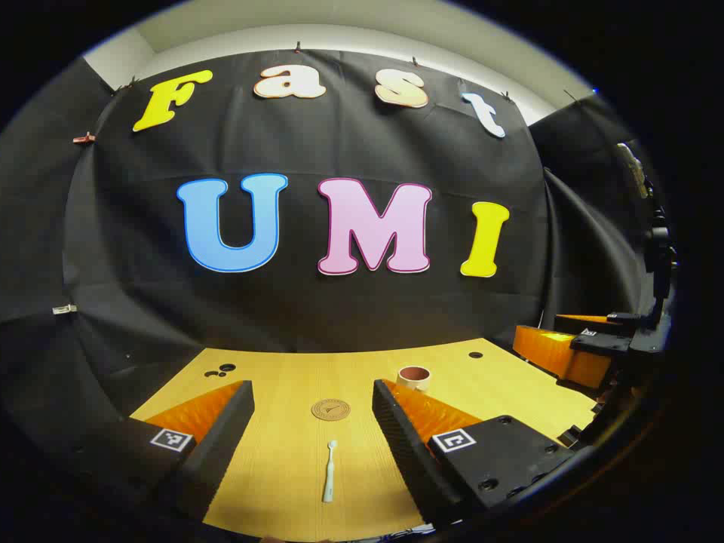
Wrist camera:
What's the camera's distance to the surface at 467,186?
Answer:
0.739m
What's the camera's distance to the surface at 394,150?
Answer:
0.667m
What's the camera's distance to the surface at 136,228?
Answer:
0.497m
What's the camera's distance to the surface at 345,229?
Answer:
0.677m
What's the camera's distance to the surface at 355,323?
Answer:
0.756m
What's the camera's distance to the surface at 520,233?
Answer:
0.824m
